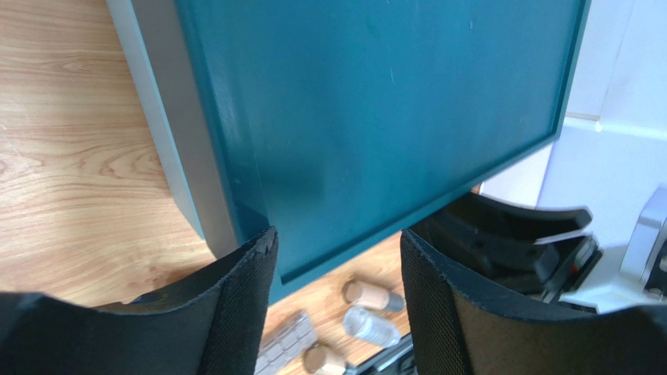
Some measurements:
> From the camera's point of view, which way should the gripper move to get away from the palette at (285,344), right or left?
Right
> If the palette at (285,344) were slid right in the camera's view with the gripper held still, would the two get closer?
Yes
